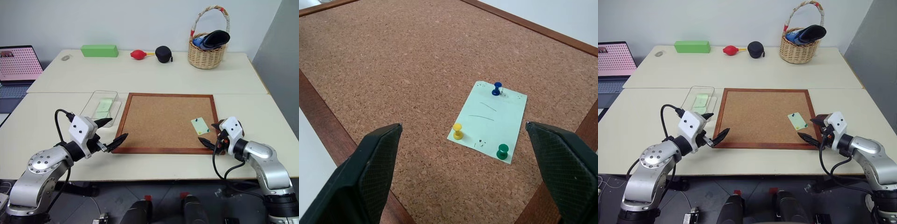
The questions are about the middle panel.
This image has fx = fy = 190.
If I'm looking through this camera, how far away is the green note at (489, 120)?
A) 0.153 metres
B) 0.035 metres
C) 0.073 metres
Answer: A) 0.153 metres
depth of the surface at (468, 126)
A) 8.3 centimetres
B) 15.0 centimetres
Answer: B) 15.0 centimetres
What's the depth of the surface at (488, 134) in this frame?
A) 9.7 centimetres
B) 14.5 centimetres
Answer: B) 14.5 centimetres
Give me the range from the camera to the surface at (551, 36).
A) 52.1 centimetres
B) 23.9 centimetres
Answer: B) 23.9 centimetres
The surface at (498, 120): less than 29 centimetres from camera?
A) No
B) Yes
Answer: B) Yes
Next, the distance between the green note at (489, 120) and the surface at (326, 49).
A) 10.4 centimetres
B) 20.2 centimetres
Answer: B) 20.2 centimetres
